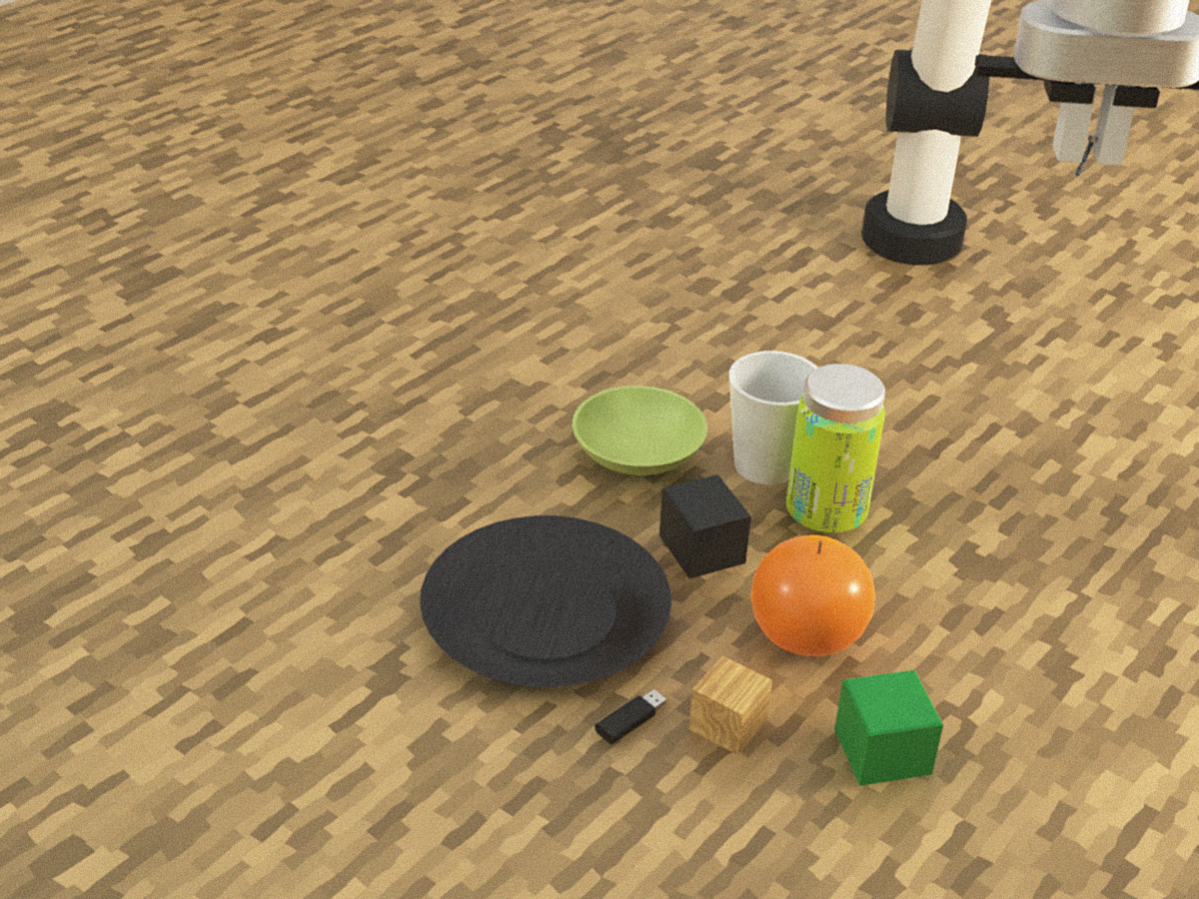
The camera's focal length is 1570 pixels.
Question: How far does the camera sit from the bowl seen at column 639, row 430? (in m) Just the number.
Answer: 1.256

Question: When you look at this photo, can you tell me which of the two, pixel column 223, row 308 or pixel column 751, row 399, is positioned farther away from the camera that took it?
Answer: pixel column 223, row 308

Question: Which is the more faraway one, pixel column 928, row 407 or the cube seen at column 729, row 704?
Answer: pixel column 928, row 407

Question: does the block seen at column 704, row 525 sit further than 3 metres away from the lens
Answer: no

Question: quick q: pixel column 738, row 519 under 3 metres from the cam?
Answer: yes

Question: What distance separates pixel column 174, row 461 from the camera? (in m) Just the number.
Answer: 1.213

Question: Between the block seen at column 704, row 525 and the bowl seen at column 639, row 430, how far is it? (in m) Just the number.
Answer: 0.179

